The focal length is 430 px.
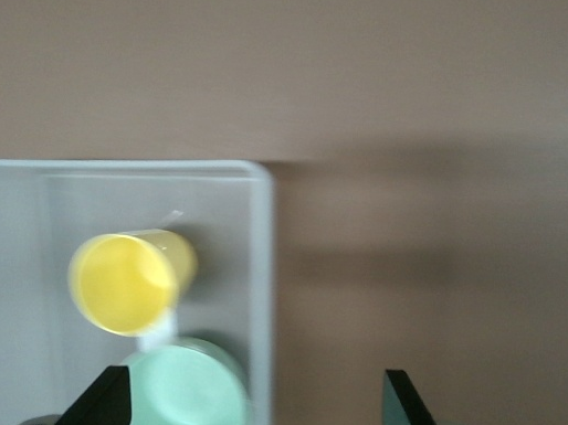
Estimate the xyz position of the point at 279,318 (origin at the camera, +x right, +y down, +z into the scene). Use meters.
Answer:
(-0.005, 0.097, 0.385)

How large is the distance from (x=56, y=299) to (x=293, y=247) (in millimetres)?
234

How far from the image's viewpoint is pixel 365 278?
373mm

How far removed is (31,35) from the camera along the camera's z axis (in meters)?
0.380

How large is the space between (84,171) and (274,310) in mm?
213

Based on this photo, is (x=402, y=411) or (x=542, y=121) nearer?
(x=402, y=411)

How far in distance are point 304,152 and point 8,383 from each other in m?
0.321

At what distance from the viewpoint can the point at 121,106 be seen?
37.9cm

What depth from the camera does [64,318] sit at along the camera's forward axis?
0.408m

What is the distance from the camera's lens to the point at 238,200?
1.237 feet

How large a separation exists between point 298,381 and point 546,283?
0.232m

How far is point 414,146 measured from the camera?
14.05 inches

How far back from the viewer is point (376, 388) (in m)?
0.382

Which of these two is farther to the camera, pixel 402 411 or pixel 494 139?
pixel 494 139

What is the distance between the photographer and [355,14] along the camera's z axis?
0.351m

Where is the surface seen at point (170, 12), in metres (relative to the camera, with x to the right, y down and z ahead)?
(-0.095, -0.168, 0.366)

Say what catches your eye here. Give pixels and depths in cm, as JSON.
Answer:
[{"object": "bowl", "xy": [188, 403], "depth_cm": 39.9}, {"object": "cup", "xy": [127, 282], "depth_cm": 34.4}]
